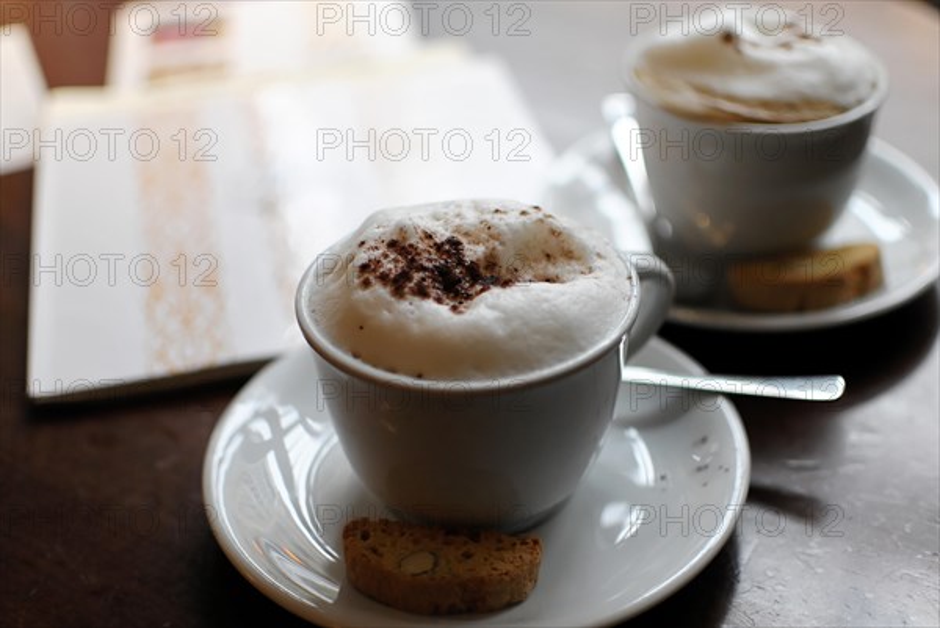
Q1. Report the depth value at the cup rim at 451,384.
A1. About 17 inches.

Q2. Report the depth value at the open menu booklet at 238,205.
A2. About 27 inches.

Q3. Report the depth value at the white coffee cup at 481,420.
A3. About 17 inches.

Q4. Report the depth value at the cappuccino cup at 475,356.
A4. About 17 inches.

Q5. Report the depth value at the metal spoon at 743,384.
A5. About 20 inches.

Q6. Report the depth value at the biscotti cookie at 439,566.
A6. About 18 inches.

